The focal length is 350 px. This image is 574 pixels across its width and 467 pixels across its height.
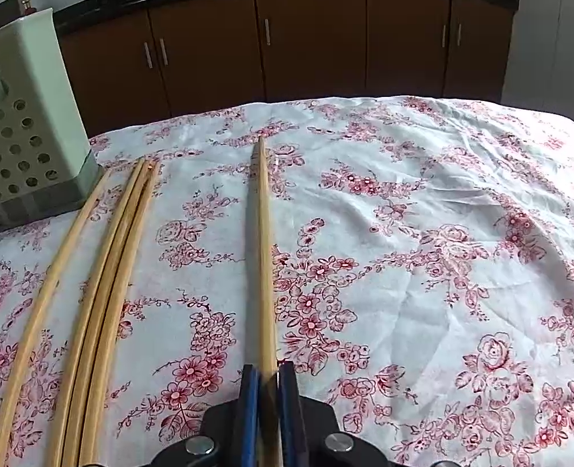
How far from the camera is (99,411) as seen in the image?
11.3 cm

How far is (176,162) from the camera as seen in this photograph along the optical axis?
0.257 m

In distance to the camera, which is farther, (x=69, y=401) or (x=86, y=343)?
(x=86, y=343)

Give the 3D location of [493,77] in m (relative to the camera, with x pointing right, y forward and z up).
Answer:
(0.988, 1.379, 0.786)

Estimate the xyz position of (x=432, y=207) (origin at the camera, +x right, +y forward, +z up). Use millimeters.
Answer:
(89, 205, 18)

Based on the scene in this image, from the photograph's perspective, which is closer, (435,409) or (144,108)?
(435,409)

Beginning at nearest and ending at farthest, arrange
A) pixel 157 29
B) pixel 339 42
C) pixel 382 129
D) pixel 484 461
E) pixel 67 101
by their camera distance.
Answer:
pixel 484 461 → pixel 67 101 → pixel 382 129 → pixel 157 29 → pixel 339 42

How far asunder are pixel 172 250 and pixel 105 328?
5.7 cm

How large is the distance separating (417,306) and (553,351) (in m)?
0.073

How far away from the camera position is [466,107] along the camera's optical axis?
34.8 centimetres

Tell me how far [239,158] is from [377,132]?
0.390 ft

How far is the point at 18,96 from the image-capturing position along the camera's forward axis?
0.159m

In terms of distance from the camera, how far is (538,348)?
4.92 inches

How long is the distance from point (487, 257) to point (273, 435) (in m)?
0.141

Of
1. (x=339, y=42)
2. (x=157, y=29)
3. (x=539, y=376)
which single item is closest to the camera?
(x=539, y=376)

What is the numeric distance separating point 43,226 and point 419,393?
0.833ft

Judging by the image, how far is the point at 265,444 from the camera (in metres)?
0.102

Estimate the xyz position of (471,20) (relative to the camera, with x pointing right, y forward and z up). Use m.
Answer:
(0.802, 1.187, 0.959)

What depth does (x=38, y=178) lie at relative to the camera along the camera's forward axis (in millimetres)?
201

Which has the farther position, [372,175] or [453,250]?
[372,175]

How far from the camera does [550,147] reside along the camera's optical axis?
29.7 cm

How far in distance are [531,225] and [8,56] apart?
324 millimetres

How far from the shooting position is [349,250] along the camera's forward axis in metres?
0.177
